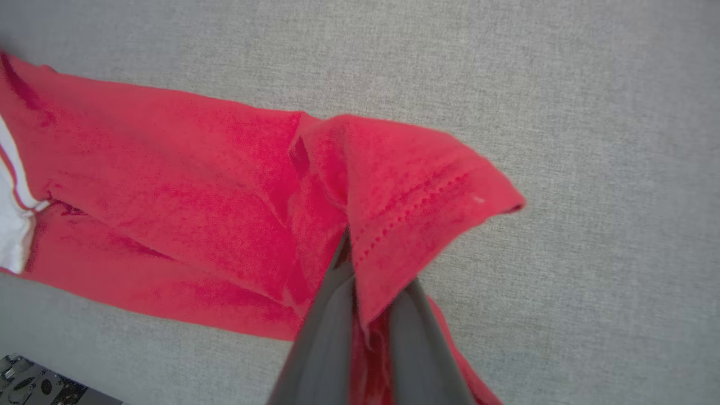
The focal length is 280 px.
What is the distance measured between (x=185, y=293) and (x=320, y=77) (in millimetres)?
154

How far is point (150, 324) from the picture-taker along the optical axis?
0.578ft

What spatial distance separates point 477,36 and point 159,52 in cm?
20.1

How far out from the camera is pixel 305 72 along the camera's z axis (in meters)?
0.163

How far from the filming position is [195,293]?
0.166 meters

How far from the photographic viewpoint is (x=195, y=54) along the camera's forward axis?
17.4 cm

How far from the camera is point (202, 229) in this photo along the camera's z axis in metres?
0.164

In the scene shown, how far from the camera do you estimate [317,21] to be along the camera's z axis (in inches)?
6.55

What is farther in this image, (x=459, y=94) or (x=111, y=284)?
(x=111, y=284)

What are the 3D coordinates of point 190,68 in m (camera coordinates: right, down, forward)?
(-0.107, -0.085, 0.174)

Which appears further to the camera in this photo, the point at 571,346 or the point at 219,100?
the point at 219,100

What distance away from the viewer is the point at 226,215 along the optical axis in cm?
16.3

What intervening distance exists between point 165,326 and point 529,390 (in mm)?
217

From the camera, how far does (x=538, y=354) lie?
0.140m

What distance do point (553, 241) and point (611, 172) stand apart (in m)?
0.048

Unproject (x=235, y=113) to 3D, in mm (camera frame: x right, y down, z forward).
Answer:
(-72, -52, 162)

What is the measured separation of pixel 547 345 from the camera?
140mm

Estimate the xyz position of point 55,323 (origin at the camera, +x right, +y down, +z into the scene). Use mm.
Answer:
(-223, 90, 191)

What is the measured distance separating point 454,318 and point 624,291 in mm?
88

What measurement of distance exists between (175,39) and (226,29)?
0.123ft

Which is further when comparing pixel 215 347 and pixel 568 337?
pixel 215 347
